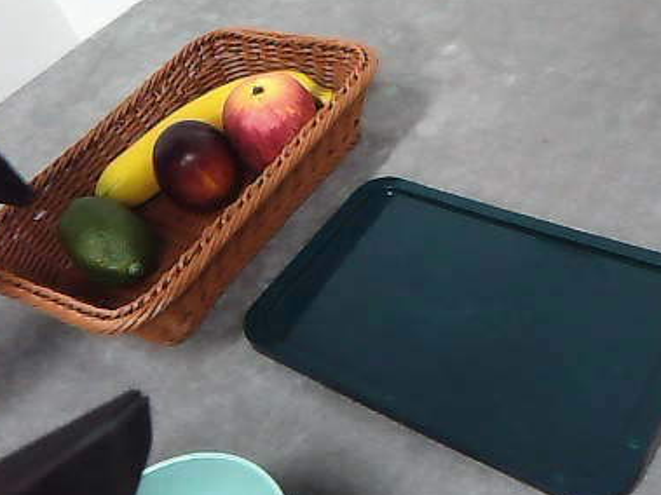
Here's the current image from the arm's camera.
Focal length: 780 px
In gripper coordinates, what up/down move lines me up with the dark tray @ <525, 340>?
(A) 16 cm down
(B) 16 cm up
(A)
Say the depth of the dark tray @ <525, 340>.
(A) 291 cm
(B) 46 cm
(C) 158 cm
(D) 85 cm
(B)
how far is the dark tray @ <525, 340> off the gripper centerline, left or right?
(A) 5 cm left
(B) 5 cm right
(B)
